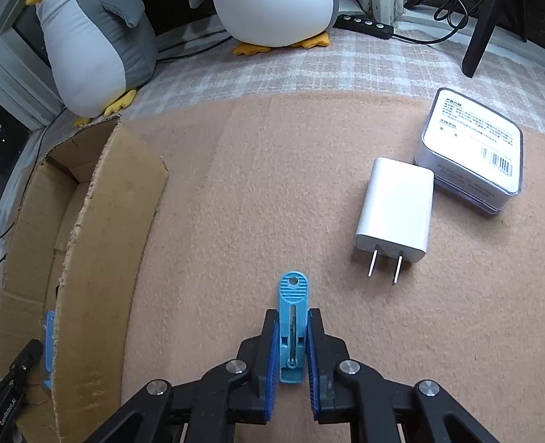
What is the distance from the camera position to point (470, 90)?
15.6 centimetres

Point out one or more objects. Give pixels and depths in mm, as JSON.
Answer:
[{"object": "blue clip", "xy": [292, 316], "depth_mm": 104}, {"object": "white charger", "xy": [396, 211], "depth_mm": 112}]

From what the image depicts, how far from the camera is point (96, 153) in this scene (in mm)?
181

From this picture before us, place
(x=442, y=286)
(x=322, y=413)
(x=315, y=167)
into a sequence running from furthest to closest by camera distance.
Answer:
1. (x=315, y=167)
2. (x=442, y=286)
3. (x=322, y=413)

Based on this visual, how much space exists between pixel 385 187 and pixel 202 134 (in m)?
0.151

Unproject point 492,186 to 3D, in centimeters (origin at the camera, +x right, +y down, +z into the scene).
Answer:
(11.8, -2.3, 10.2)

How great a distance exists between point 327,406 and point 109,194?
0.489ft

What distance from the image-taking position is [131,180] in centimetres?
14.8

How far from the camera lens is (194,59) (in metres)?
0.281

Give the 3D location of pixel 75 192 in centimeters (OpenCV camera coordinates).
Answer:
(-22.5, -4.0, 23.0)

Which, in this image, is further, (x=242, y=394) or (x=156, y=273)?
(x=156, y=273)

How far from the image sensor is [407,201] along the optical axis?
0.112 meters

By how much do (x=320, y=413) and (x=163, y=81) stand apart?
359 mm

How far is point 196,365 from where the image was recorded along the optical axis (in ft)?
0.425

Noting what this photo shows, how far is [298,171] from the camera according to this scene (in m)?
0.161

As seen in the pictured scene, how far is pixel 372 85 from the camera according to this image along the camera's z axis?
18.1cm

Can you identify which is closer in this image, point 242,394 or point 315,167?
point 242,394

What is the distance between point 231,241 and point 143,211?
6.9 centimetres
